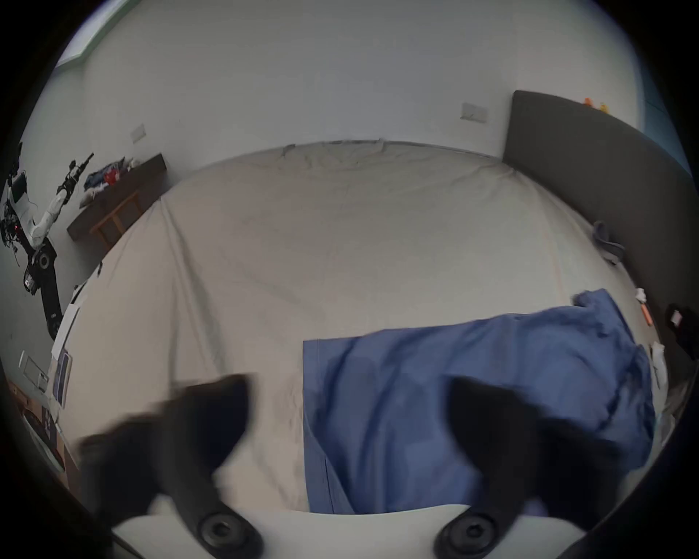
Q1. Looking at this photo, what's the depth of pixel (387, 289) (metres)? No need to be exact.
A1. Somewhere near 0.27 metres.

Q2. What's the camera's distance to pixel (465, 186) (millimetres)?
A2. That's 522 millimetres.

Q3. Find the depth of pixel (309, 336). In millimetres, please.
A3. About 230 millimetres.

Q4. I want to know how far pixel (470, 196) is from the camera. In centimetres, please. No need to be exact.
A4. Pixel (470, 196) sits about 48 centimetres away.

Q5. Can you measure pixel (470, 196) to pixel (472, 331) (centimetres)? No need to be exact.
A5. Roughly 43 centimetres in a straight line.

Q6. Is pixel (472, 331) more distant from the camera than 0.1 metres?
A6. Yes

